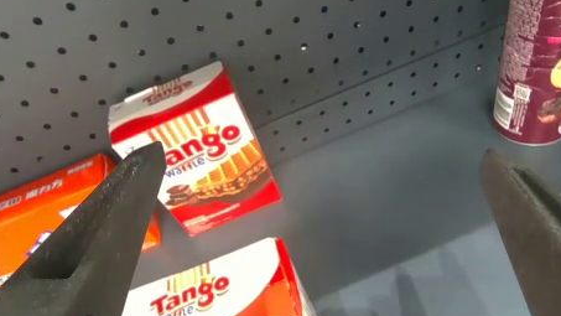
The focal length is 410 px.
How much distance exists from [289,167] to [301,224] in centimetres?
7.5

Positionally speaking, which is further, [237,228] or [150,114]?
[237,228]

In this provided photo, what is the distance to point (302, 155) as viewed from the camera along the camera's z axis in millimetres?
433

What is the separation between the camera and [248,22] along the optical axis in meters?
0.34

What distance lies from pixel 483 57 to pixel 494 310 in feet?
0.88

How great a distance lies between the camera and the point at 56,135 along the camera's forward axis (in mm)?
347

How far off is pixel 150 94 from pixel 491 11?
326 millimetres

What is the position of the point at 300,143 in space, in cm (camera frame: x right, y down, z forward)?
(2.2, -1.5, 42.7)

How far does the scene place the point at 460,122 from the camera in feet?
1.34

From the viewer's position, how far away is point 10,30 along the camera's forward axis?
288mm

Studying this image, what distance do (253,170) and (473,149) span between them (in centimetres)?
20.8

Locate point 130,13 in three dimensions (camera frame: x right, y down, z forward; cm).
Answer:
(-10.9, -10.6, 30.6)

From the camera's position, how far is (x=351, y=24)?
1.181 feet

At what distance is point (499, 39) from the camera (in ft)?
1.37

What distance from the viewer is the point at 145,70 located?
1.103ft

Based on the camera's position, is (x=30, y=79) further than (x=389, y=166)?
No

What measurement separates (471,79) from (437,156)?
11.4cm

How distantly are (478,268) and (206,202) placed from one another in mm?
234

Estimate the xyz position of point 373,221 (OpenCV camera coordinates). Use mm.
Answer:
(83, 56, 355)

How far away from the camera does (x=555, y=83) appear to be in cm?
31.2

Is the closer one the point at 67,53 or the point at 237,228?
the point at 67,53
